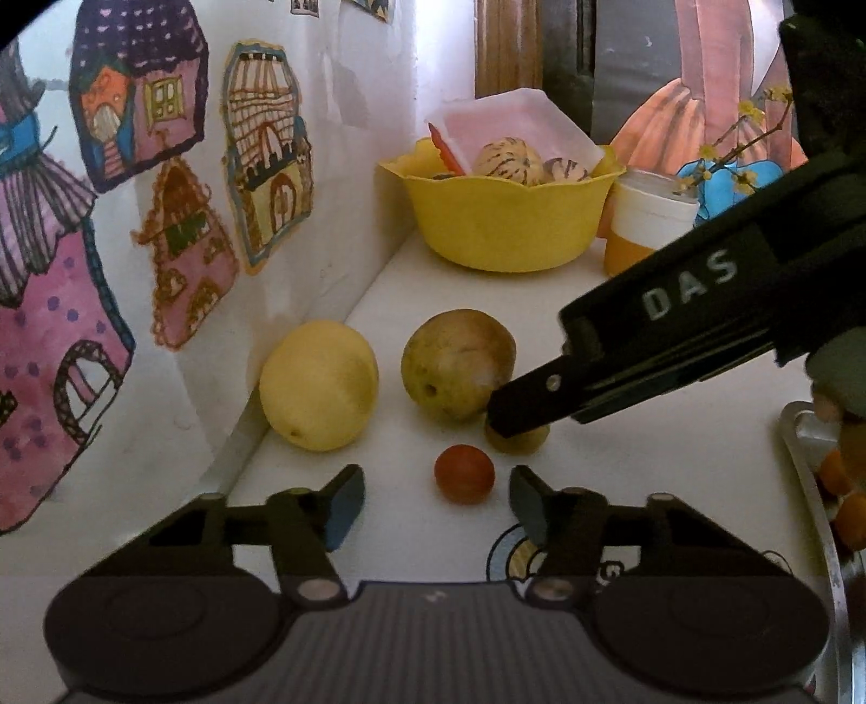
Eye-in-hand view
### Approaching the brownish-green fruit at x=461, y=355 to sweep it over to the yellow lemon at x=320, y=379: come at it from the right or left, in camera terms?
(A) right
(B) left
A

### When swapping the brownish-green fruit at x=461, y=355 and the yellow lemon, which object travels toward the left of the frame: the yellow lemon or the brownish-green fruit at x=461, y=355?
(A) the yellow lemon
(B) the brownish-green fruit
B

